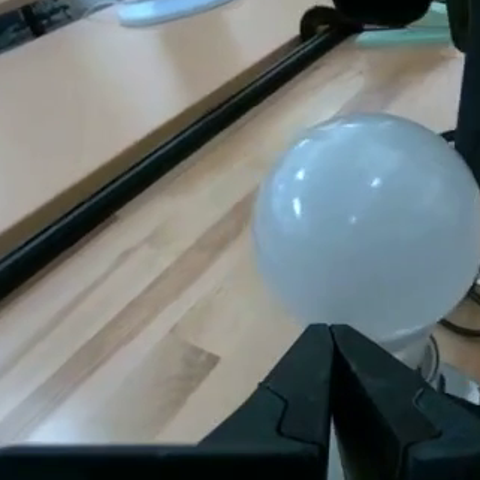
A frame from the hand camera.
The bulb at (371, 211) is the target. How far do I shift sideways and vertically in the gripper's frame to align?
right: 0.9 centimeters, up: 2.9 centimeters

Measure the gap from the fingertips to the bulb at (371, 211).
3.1 centimeters

